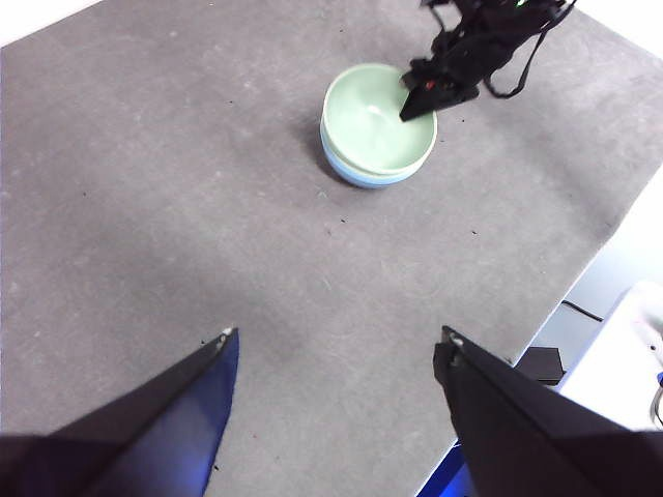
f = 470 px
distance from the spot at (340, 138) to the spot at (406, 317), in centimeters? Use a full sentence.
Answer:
In the real scene, the spot at (340, 138) and the spot at (406, 317) are separated by 22.6 centimeters, point to point.
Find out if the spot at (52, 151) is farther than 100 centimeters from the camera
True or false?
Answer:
False.
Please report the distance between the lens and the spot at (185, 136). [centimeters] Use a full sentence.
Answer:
Relative to the camera, the spot at (185, 136) sits at a depth of 62.3 centimeters.
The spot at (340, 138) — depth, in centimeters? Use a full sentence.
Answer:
The depth of the spot at (340, 138) is 56.4 centimeters.
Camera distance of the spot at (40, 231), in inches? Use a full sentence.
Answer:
The estimated depth of the spot at (40, 231) from the camera is 21.1 inches.
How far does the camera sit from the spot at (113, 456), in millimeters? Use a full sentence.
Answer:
The spot at (113, 456) is at a depth of 71 millimeters.
